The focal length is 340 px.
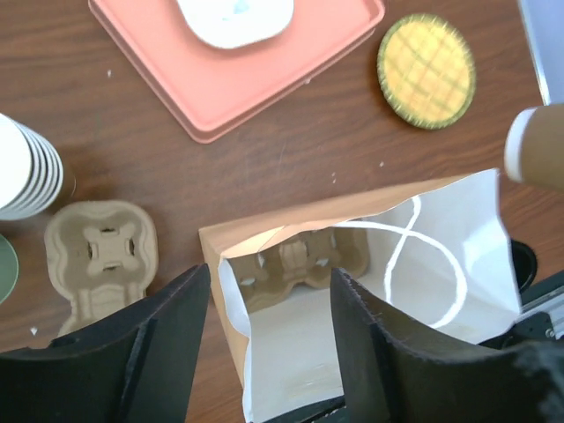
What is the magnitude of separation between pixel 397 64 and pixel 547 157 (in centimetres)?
33.8

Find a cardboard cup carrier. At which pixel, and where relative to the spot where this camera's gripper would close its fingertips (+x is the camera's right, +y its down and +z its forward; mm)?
[296,260], offset (20, 37, 313)

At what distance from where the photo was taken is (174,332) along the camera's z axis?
100 mm

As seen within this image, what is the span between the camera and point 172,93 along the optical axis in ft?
1.35

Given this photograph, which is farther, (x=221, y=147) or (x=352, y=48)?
(x=352, y=48)

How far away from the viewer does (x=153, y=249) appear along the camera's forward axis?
37.7 cm

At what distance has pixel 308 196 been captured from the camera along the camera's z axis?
1.638 ft

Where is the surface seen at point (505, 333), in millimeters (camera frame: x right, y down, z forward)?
(371, 203, 579)

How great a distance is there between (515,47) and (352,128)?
1.227ft

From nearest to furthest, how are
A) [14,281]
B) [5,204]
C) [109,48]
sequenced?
[5,204]
[14,281]
[109,48]

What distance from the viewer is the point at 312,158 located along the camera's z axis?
1.643ft

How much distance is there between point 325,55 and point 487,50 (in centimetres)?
33.1

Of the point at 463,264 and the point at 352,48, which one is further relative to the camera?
the point at 352,48

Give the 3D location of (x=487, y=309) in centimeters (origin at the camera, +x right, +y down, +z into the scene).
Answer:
(15.7, 7.5, 26.8)

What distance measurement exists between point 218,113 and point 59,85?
0.631 ft

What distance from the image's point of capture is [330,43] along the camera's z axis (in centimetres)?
49.7

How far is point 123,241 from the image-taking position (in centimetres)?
40.5

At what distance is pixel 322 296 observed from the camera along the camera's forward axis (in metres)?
0.43
